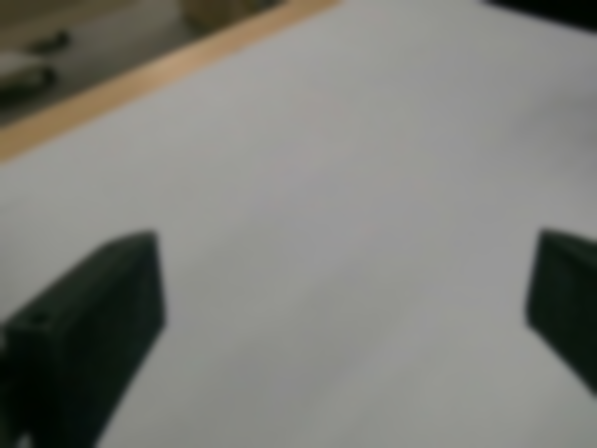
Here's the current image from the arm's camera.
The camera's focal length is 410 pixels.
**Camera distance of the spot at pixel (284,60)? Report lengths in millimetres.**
453 millimetres

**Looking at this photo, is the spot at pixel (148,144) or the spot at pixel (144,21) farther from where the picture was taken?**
The spot at pixel (144,21)

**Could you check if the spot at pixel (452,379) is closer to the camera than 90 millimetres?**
No

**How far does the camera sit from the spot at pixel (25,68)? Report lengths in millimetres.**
1444 millimetres

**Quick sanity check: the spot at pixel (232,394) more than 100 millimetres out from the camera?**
Yes

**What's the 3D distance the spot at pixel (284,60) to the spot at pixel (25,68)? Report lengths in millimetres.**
1438 millimetres

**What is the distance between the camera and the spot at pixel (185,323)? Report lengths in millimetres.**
253 millimetres

